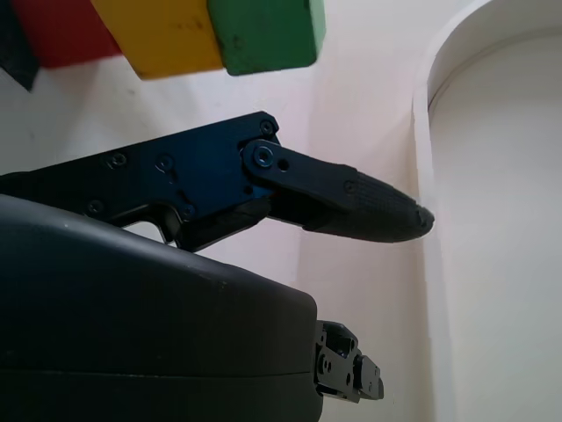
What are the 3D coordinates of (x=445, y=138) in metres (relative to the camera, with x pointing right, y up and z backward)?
(0.377, 0.176, -0.825)

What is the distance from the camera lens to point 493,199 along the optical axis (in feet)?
2.44

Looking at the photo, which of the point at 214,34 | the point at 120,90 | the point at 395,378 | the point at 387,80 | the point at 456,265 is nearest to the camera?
the point at 214,34

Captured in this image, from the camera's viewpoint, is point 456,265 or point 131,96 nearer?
point 131,96

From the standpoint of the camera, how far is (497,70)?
34.85 inches

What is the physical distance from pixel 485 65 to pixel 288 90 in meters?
0.59

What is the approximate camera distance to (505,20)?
864mm

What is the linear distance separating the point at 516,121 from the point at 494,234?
304mm

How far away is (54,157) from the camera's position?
19.3 cm

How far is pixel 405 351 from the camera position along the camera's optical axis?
0.58 meters

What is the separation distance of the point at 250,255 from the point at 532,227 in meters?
0.60

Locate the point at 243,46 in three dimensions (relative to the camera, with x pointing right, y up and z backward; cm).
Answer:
(-2.1, 7.9, -16.3)

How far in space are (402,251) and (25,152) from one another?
0.60m

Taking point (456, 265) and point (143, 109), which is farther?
point (456, 265)

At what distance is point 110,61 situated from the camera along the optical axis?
0.775 feet

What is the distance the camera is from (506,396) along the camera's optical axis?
0.59m

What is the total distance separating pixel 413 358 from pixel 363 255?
0.641 feet

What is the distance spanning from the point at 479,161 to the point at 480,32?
0.36m

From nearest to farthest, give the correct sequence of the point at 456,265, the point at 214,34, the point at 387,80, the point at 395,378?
the point at 214,34 → the point at 395,378 → the point at 456,265 → the point at 387,80

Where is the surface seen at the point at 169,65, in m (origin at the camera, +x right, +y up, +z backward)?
(-0.062, 0.076, -0.178)

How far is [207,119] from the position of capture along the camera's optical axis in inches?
14.52

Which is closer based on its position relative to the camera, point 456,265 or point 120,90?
point 120,90

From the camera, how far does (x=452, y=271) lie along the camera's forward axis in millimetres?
695
